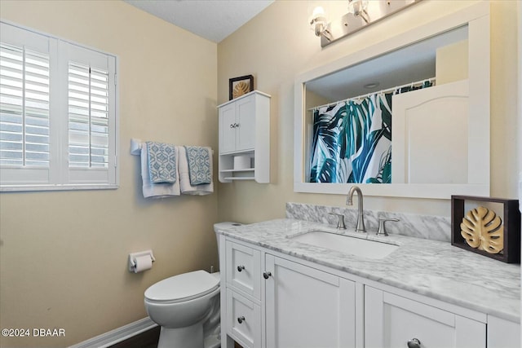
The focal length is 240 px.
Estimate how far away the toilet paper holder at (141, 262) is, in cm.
178.4
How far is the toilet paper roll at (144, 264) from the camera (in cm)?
177.7
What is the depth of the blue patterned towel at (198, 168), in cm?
202.1
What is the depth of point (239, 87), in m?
1.992
